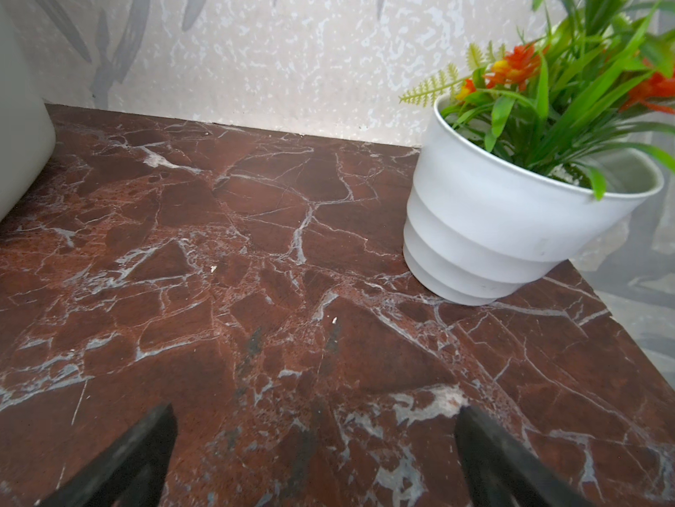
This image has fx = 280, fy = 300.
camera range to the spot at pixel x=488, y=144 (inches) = 6.2
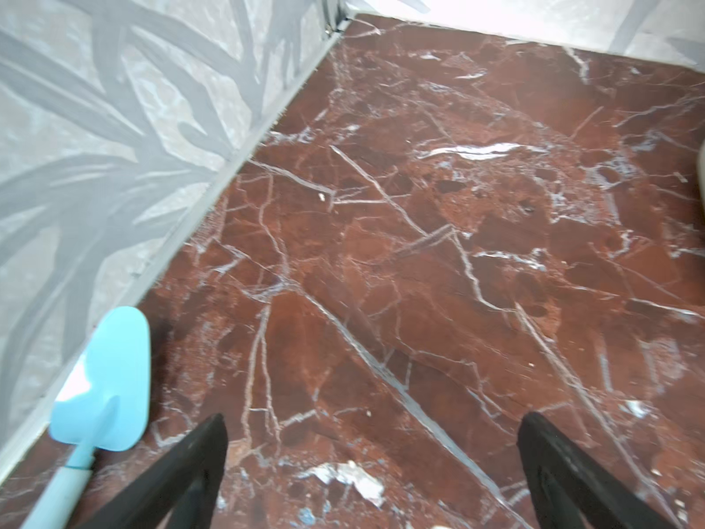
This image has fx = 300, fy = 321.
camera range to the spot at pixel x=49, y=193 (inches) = 10.1
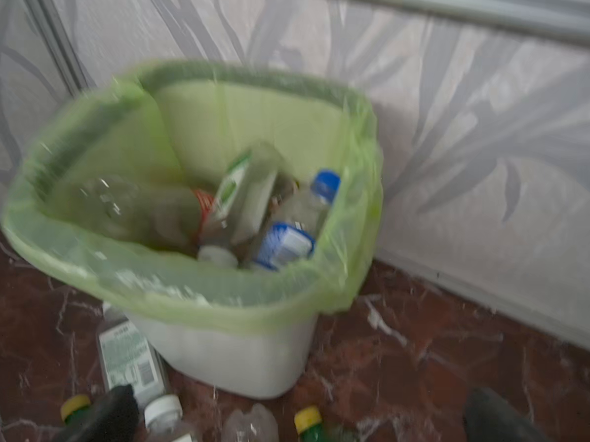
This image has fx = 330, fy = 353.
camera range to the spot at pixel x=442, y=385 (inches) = 17.7
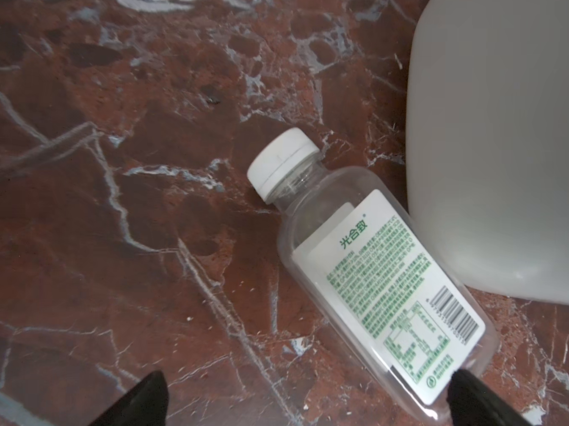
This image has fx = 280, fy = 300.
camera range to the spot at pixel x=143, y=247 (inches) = 6.6
